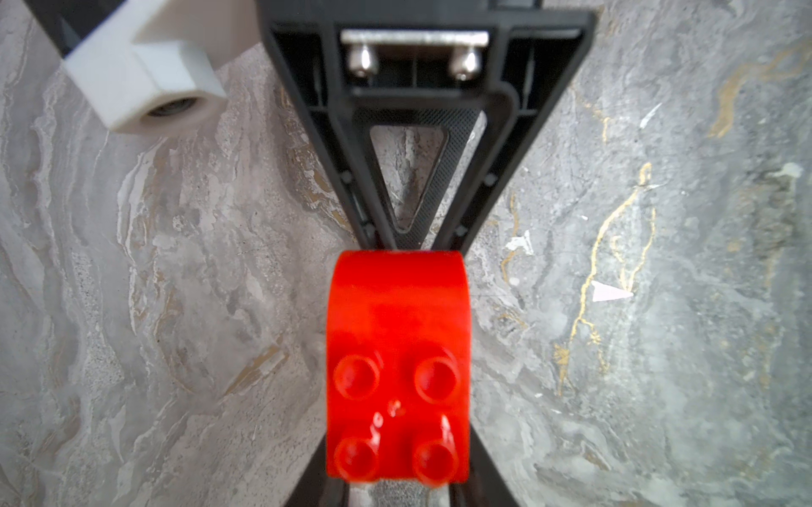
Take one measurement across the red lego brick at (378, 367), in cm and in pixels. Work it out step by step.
True span ≈ 3.3 cm
Edges: (326, 367), (469, 369)
Apparent span = √((469 - 326)² + (369 - 367)²) = 143 px
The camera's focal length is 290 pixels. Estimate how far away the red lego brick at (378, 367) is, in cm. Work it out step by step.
Distance from the camera = focal length · true span / apparent span = 290 · 3.3 / 143 = 6.7 cm
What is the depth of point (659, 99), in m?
0.138
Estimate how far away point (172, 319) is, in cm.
18.2
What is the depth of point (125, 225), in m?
0.185
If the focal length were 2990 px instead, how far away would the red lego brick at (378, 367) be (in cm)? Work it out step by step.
Distance from the camera = focal length · true span / apparent span = 2990 · 3.3 / 143 = 69.0 cm
